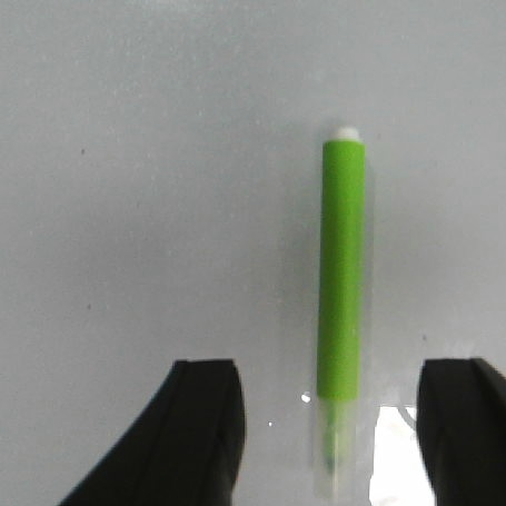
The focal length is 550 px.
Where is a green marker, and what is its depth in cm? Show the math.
Position in the image: (344, 152)
Edge pixels: (334, 496), (345, 127)
Apparent size = √((345 − 334)² + (496 − 127)²) = 369 px
True size ≈ 14.7 cm
Distance from the camera = focal length × true size ÷ apparent size = 550 × 14.7 ÷ 369 = 21.9 cm
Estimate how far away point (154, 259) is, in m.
0.22
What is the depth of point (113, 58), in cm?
22.4
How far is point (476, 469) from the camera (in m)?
0.08
